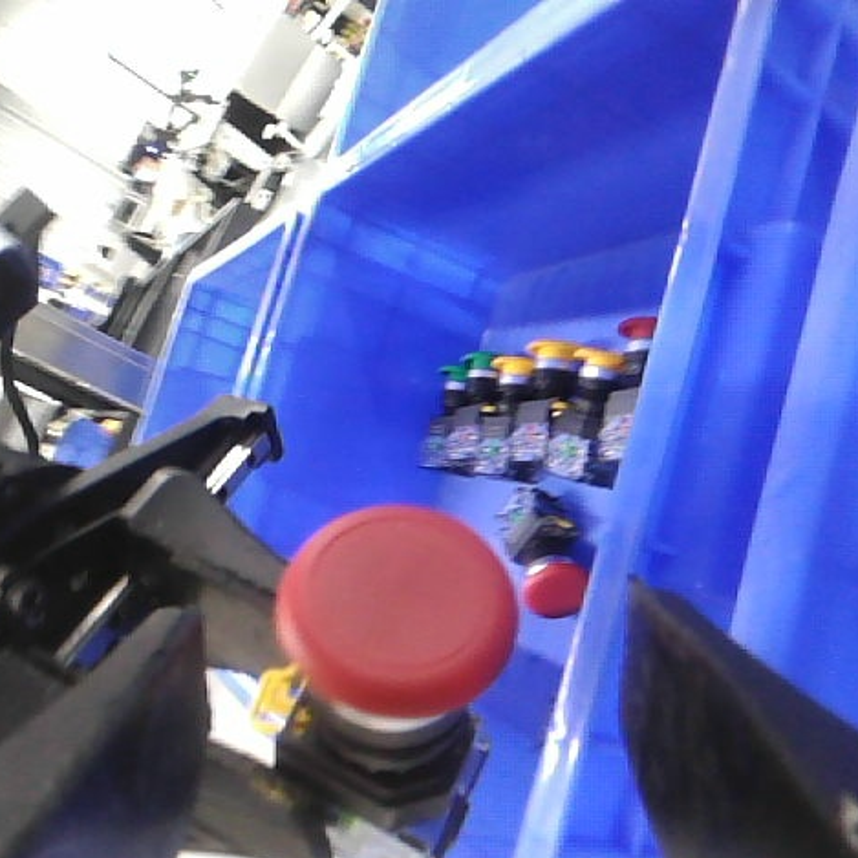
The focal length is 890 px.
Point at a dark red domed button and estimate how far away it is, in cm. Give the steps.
Position in the image: (394, 613)
Endpoints: (277, 611), (516, 611)
Span in pixels = 516 − 277 = 239 px
Real span ≈ 3.8 cm
Depth = focal length × real span / span in pixels = 890 × 3.8 / 239 = 14.2 cm
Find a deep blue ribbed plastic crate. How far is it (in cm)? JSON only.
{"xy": [763, 174], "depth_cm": 22.8}
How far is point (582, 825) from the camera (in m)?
0.21
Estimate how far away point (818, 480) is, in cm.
17.8
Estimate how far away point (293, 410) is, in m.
0.61
